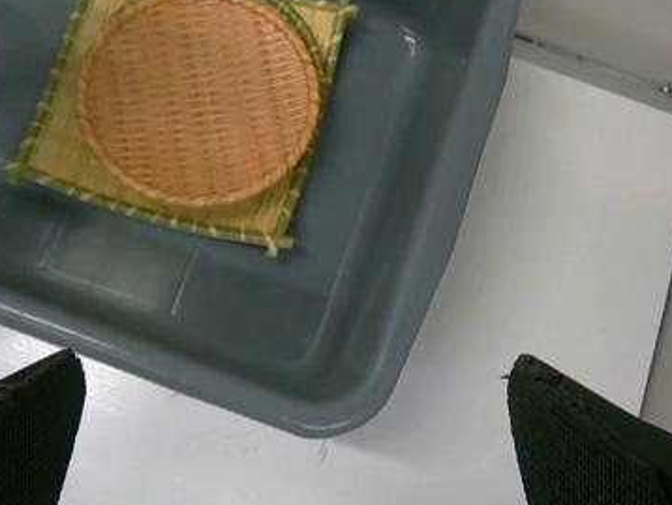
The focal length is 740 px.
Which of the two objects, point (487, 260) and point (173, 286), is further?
point (487, 260)

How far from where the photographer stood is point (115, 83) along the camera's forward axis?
546 millimetres

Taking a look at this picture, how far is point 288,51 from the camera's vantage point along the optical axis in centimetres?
56.6

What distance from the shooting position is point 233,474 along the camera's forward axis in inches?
21.24

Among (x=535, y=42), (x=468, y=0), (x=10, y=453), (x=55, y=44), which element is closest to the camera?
(x=10, y=453)

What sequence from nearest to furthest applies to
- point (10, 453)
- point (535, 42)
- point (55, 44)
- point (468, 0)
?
point (10, 453) < point (468, 0) < point (55, 44) < point (535, 42)

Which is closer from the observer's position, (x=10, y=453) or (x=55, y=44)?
(x=10, y=453)

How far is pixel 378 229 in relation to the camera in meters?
0.556

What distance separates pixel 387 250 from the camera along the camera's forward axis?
1.610ft

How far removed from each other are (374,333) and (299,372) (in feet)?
0.406

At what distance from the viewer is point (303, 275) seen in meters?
0.564

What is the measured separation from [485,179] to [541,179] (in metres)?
0.048

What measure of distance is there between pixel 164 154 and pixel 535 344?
0.323m

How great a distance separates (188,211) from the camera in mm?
547

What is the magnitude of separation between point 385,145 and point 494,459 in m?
0.259

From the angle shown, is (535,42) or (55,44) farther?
(535,42)

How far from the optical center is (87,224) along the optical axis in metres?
0.553

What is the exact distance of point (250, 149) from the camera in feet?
1.792

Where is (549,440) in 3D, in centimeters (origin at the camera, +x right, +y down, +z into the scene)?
(3.5, 3.1, 12.1)

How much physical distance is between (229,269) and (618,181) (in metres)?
0.333

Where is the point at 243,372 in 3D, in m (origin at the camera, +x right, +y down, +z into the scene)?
(-0.069, 0.089, 0.541)

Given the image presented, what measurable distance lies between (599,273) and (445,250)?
0.225 meters

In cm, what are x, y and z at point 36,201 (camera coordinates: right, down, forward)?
(-22.6, -3.8, 55.2)
